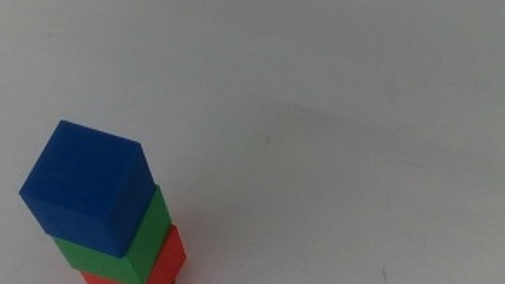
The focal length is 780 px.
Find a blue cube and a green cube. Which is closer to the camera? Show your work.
Blue cube: pixel (90, 186), depth ~ 40.9 cm
Green cube: pixel (124, 269), depth ~ 45.8 cm
Depths: 40.9 < 45.8
Closer to the camera: blue cube
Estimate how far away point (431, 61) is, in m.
0.615
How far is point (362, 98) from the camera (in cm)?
60.3
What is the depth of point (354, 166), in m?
0.573
